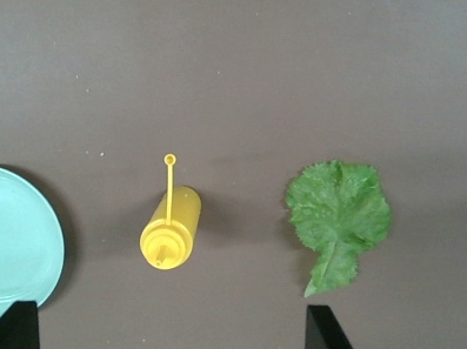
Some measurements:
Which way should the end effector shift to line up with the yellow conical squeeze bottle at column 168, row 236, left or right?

Left.

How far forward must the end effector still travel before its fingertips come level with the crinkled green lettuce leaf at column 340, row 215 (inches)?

14.2 inches.

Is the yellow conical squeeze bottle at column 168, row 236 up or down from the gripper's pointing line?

Down.

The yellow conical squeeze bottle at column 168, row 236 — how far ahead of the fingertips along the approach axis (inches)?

9.1 inches.

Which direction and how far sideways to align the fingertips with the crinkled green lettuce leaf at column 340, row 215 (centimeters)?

Right by 17.1 centimeters.

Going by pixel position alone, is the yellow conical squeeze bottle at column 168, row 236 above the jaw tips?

Yes.

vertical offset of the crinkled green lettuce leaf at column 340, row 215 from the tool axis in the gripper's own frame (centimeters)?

Down by 6.2 centimeters.

